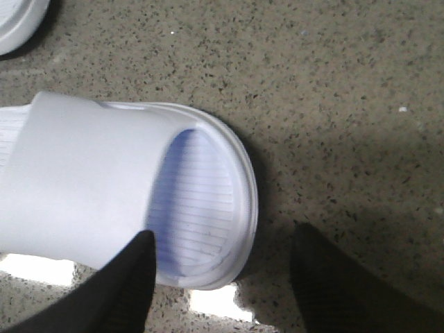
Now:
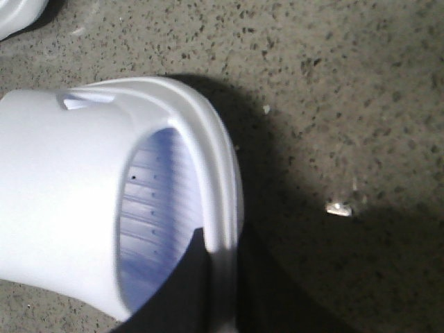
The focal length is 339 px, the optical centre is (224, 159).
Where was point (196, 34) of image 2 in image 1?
[169, 75]
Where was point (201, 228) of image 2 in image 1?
moved
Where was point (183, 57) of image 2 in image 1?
[157, 89]
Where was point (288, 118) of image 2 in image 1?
[236, 129]
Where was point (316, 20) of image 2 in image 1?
[255, 73]
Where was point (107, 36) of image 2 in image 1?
[85, 71]
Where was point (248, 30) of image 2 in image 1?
[209, 75]
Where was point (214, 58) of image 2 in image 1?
[182, 91]
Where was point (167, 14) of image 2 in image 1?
[145, 60]
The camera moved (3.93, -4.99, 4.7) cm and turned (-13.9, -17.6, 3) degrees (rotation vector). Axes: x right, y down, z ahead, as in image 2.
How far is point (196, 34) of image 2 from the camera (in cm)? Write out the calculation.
Same point in image 1: (169, 75)
Lens distortion: small
With the camera's turn undone = (169, 75) rotated by (13.9, 17.6, -3) degrees = (267, -19)
Shift in x = 267 − 196 = 71 px
Pixels from centre = 267 − 224 = 43 px
Depth = (focal length × move right − pixels from centre × move ahead) / shift = (339 × 3.93 − 43 × 4.7) / 71 = (1332.27 − 202.1) / 71 = 1130.17 / 71 = 15.9 cm
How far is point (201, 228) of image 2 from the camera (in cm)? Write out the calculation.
Same point in image 1: it moved, so can't triangulate
Depth by eye ≈ 11.0 cm
